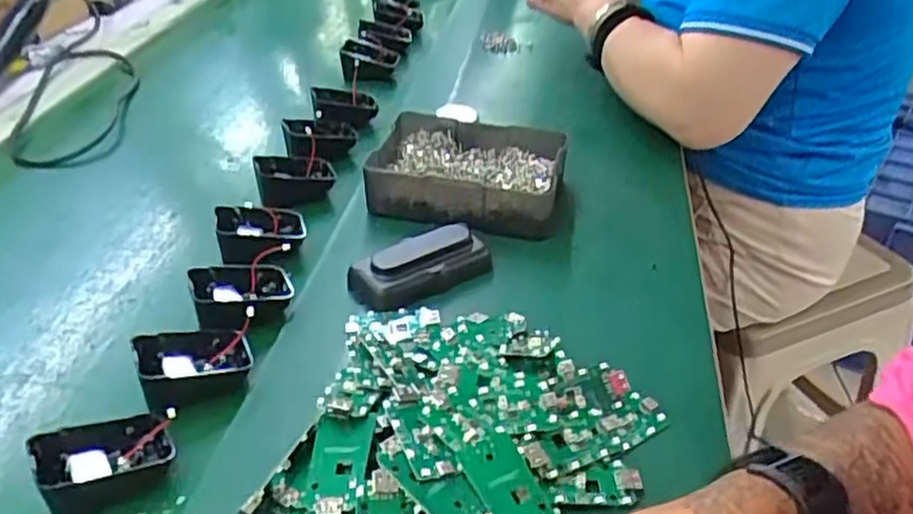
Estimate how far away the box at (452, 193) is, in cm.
64.3
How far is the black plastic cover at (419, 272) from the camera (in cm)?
54.2
